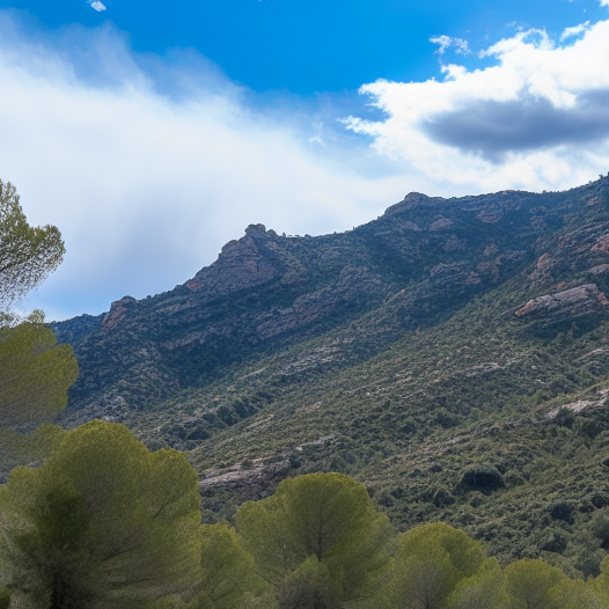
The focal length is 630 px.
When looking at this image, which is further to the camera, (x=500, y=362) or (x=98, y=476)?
(x=500, y=362)

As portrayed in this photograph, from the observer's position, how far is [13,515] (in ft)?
51.8

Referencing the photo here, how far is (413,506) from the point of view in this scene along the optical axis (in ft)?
132

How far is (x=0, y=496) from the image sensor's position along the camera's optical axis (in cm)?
1611

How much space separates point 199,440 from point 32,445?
45.9 metres

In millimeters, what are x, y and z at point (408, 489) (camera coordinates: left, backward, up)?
(-7011, -41790, -12575)

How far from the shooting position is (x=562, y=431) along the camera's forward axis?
47.0 meters

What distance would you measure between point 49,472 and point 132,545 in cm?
275

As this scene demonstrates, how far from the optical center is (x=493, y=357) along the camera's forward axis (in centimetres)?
6032

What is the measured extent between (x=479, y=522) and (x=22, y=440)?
1258 inches

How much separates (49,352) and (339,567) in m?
12.7

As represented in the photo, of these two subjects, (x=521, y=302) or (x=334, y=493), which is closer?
(x=334, y=493)

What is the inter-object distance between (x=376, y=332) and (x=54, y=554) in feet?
204

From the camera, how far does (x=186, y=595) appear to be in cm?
1871

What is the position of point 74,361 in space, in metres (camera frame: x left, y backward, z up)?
(4.92, -13.60, -1.27)

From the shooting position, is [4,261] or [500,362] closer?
[4,261]

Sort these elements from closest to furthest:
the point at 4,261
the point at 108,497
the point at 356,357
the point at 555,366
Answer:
1. the point at 4,261
2. the point at 108,497
3. the point at 555,366
4. the point at 356,357

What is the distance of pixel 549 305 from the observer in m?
68.9

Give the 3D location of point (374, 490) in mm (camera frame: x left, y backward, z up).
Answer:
(-4770, -42071, -12729)

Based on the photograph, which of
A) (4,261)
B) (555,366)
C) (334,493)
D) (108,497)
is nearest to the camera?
(4,261)

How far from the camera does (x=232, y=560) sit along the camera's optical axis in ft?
63.5

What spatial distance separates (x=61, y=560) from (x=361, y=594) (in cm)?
993

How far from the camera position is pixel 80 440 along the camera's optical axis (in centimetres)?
1573
